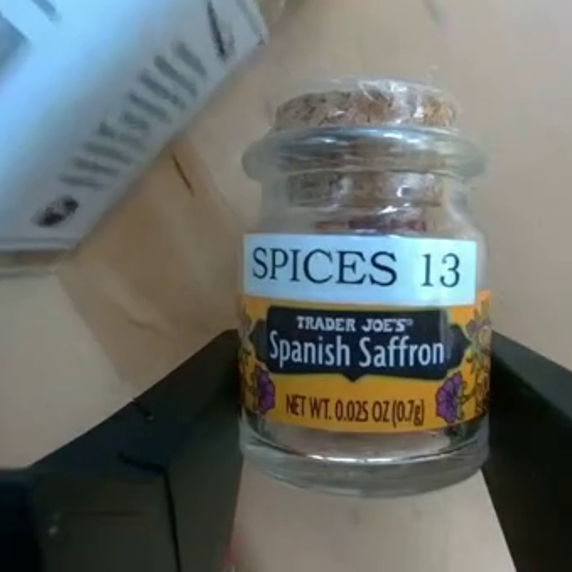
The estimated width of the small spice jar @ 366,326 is 3.6 centimeters.
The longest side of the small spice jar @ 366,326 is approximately 5.8 centimeters.
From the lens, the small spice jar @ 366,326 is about 7.5 centimeters away.
